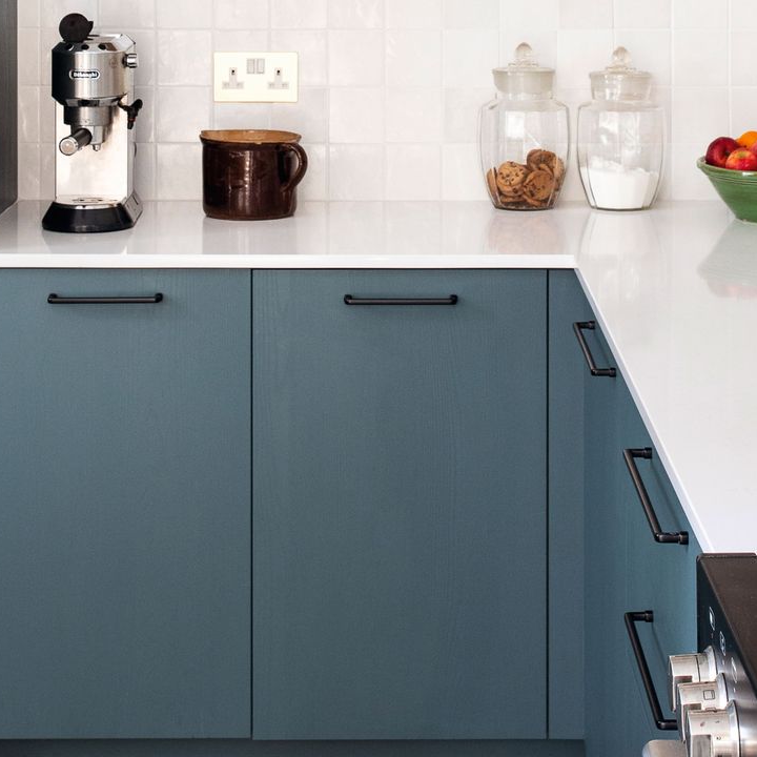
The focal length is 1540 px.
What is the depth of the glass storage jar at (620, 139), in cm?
289.1
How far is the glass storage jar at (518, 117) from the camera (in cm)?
288.1
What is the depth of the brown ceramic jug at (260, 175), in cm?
271.9
